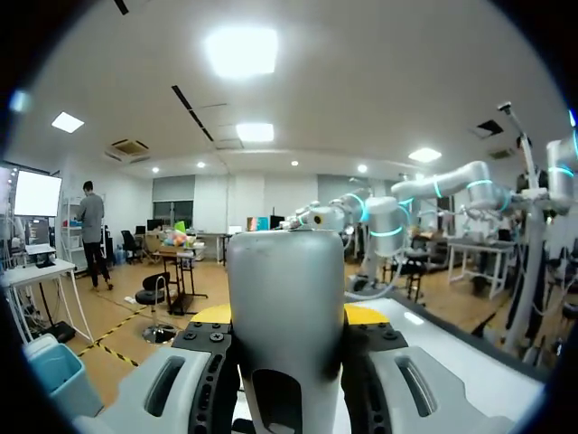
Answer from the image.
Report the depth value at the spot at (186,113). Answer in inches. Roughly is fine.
82 in.
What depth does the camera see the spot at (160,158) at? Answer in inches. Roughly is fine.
136 in.
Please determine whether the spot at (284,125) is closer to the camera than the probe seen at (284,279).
No.
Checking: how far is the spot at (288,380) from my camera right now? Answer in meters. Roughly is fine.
0.06 m.
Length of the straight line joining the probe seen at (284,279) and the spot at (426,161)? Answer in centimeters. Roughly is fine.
534 cm.
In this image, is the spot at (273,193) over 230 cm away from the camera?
Yes.
